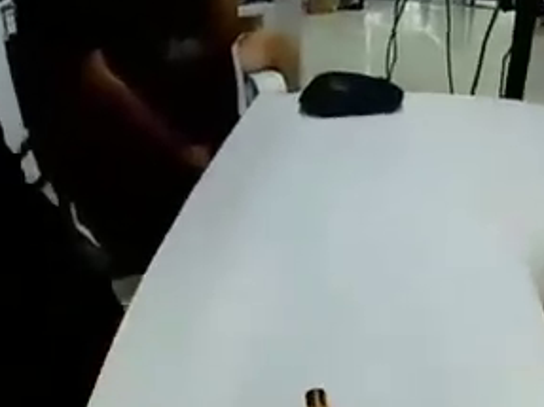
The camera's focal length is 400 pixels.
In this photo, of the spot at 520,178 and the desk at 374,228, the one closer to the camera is the desk at 374,228.
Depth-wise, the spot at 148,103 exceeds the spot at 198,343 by 50 centimetres.
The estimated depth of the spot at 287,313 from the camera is 17 centimetres.
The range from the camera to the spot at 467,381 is 13 centimetres.
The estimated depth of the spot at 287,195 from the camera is 26 centimetres.
